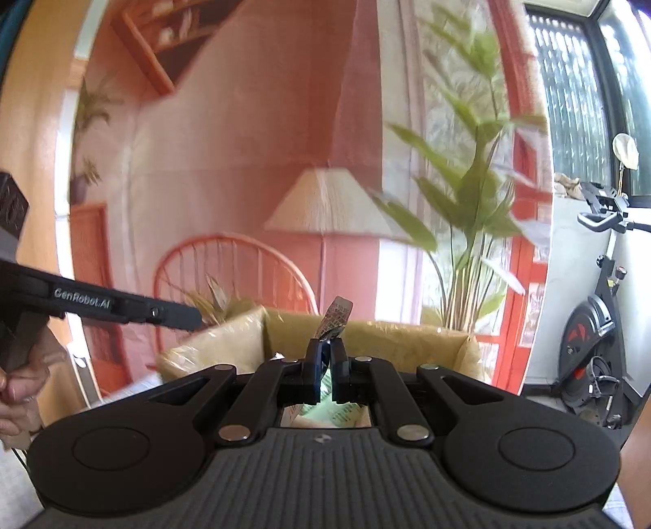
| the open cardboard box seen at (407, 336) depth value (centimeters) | 35.1 |
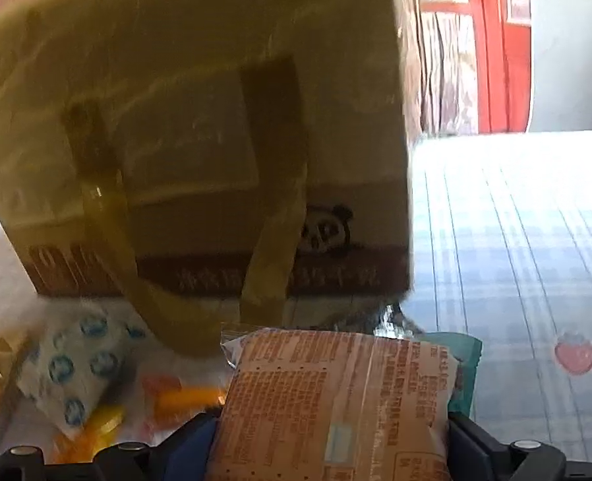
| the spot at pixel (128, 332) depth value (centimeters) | 27.1 |
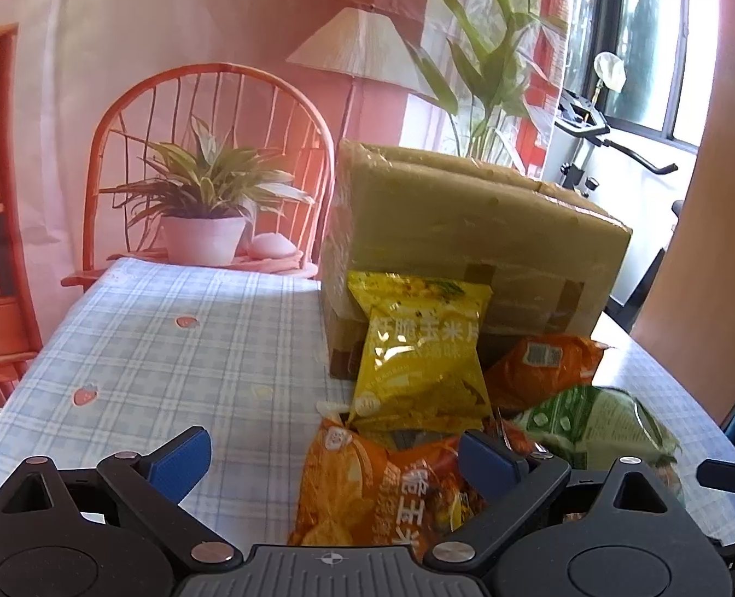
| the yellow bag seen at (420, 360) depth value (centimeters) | 30.6 |
